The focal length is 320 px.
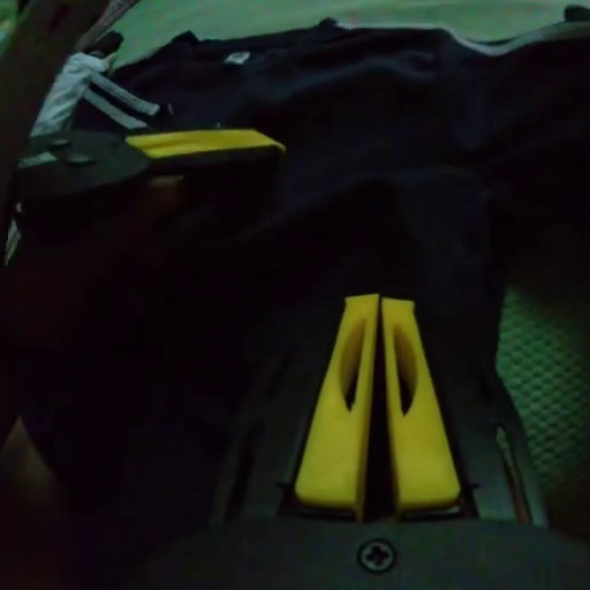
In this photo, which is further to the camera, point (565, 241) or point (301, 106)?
point (301, 106)

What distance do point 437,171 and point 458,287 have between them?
3.50 inches

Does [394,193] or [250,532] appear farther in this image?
[394,193]

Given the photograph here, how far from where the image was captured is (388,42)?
0.262m

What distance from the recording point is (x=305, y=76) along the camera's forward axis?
0.279 metres

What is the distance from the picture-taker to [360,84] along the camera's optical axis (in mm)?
247

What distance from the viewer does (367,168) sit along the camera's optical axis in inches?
8.69

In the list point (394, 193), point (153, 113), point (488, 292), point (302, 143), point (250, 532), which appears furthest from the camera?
point (153, 113)

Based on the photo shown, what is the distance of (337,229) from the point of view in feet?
0.662

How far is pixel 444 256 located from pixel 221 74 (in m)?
0.318

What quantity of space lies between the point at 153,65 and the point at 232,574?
492 mm

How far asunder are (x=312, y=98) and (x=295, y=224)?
139mm

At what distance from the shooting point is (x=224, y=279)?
218 mm

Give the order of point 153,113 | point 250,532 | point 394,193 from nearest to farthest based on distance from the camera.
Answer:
point 250,532 < point 394,193 < point 153,113

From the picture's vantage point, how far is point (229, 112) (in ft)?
0.920

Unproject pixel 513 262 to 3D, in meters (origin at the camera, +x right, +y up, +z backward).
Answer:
(0.139, 0.024, -0.174)

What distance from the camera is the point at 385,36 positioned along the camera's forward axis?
263 mm

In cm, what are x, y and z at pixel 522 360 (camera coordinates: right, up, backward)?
(13.2, -3.8, -15.4)

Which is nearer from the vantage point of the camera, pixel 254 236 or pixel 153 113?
pixel 254 236

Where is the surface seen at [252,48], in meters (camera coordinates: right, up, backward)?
(-0.069, 0.290, -0.331)

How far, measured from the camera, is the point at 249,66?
1.035 feet

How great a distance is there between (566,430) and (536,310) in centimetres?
7.9

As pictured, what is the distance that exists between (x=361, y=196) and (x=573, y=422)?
19.7cm
